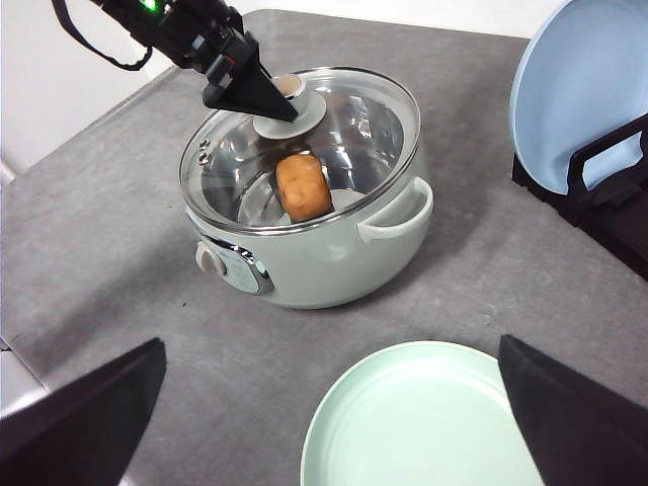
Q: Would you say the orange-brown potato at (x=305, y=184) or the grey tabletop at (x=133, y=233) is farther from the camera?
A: the grey tabletop
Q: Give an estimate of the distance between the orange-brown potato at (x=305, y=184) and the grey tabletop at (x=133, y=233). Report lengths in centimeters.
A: 29.6 cm
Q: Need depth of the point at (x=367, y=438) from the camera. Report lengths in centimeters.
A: 37.8 cm
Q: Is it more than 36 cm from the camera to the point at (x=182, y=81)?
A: yes
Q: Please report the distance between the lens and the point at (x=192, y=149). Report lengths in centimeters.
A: 47.5 cm
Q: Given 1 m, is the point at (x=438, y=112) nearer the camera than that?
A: yes
